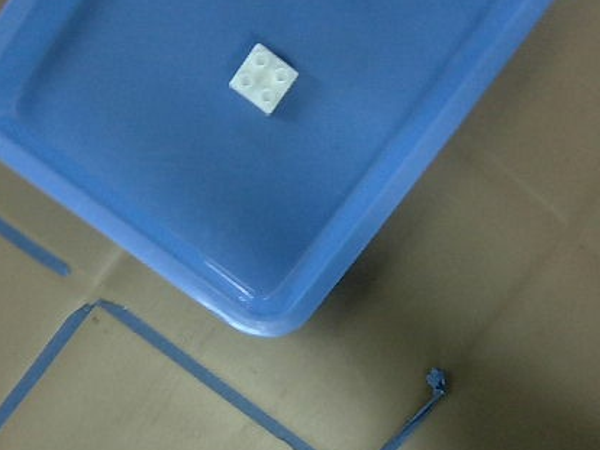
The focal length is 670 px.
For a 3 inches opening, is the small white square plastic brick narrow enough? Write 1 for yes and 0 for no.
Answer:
1
